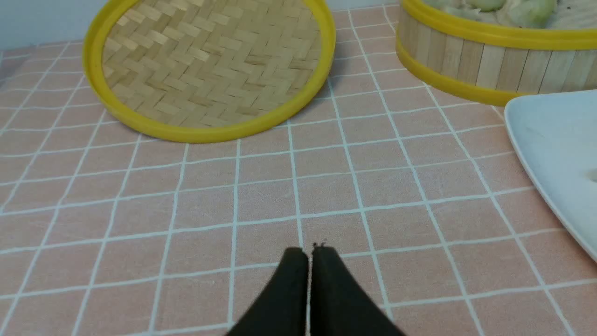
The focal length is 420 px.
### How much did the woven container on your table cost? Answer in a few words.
Can't tell from a photo.

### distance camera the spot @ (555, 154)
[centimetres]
The spot @ (555, 154) is at a depth of 33.4 cm.

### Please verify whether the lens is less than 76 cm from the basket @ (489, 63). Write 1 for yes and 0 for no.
1

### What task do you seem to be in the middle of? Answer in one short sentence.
I seem to be moving food between the container at the top right and the white dish, though the photo doesn't make it certain.

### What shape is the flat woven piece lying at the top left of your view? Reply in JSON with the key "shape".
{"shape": "round"}

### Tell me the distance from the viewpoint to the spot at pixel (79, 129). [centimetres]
The spot at pixel (79, 129) sits 41.8 cm from the camera.

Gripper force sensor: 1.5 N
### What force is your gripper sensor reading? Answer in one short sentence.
My gripper force sensor reads 1.5 N.

